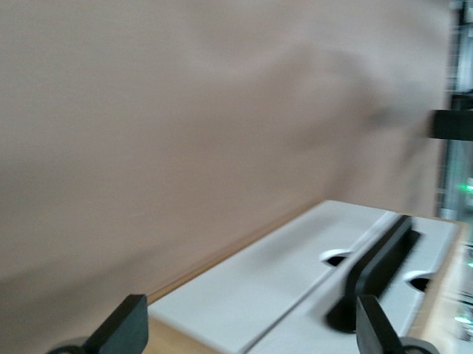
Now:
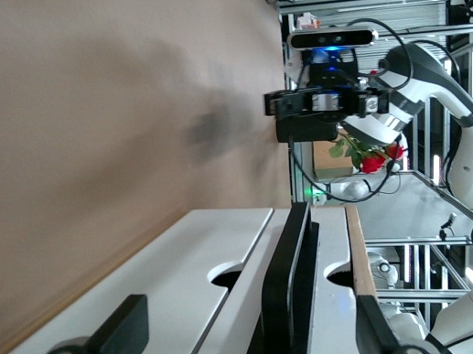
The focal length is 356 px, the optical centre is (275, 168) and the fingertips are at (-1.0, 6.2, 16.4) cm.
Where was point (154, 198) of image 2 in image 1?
[297, 185]
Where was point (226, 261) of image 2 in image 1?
[336, 247]
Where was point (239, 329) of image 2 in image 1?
[331, 295]
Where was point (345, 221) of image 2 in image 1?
[446, 237]
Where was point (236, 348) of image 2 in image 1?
[325, 304]
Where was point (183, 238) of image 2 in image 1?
[311, 222]
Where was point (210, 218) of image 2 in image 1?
[337, 210]
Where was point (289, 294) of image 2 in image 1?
[360, 281]
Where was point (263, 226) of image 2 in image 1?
[373, 225]
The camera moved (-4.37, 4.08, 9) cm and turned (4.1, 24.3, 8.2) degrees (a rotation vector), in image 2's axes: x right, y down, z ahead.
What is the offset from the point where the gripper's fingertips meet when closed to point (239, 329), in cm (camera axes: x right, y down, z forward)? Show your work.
Same point in image 1: (331, 295)
Lens distortion: small
Corrected for the turn = (331, 295) rotated by (-4.1, -24.3, -8.2) degrees = (198, 328)
Disparity in x = 198 - 239 = -41 px
Pixels from centre = 198 - 275 = -77 px
Depth = (focal length * move right - pixels from centre * move ahead) / disparity = (356 * (-4.37) - (-77) * 9) / (-41) = (-1555.72 - (-693)) / (-41) = -862.72 / (-41) = 21.0 cm
Right of the camera = (x - centre x) * depth / focal length = (239 - 275) * 21.0 / 356 = -2.1 cm
Down from the camera = (y - centre y) * depth / focal length = (329 - 168) * 21.0 / 356 = 9.5 cm
Offset = (right, down, depth) - fingertips = (-2.1, 9.5, 21.0) - (-1.0, 6.2, 16.4) = (-1.1, 3.3, 4.6) cm
Is that point where the fingertips would close? no
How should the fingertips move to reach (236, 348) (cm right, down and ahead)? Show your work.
Same point in image 1: (325, 304)
Lens distortion: small
Corrected for the turn = (325, 304) rotated by (-4.1, -24.3, -8.2) degrees = (193, 340)
Disparity in x = 193 - 236 = -43 px
Pixels from centre = 193 - 275 = -82 px
Depth = (focal length * move right - pixels from centre * move ahead) / disparity = (356 * (-4.37) - (-82) * 9) / (-43) = (-1555.72 - (-738)) / (-43) = -817.72 / (-43) = 19.0 cm
Right of the camera = (x - centre x) * depth / focal length = (236 - 275) * 19.0 / 356 = -2.1 cm
Down from the camera = (y - centre y) * depth / focal length = (348 - 168) * 19.0 / 356 = 9.6 cm
Offset = (right, down, depth) - fingertips = (-2.1, 9.6, 19.0) - (-1.0, 6.2, 16.4) = (-1.1, 3.4, 2.6) cm
Is that point where the fingertips would close? no
